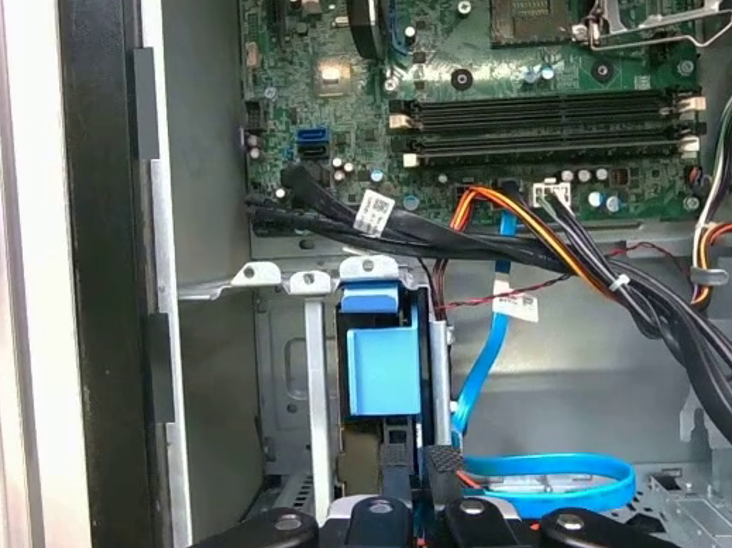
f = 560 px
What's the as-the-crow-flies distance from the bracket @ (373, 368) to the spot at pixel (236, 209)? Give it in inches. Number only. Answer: 5.9
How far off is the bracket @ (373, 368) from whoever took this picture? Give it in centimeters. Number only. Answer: 16.8
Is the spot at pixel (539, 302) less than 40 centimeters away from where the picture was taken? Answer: yes
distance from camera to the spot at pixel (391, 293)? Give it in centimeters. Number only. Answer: 16.5
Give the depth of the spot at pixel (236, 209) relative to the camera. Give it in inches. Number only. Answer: 11.3
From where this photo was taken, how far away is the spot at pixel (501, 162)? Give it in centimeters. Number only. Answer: 29.1
